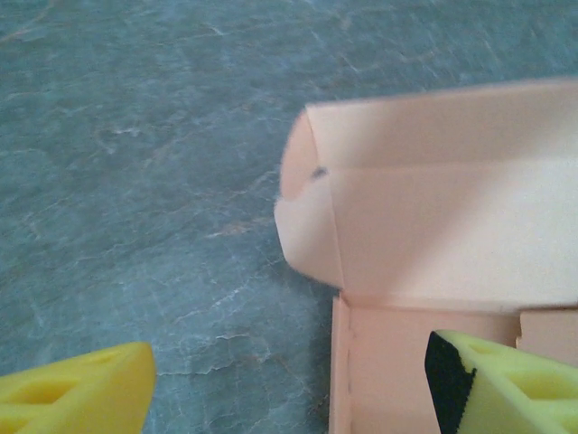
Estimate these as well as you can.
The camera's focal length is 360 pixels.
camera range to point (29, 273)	26.2 cm
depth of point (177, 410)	24.7 cm
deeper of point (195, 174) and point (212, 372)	point (195, 174)
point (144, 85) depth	32.5 cm
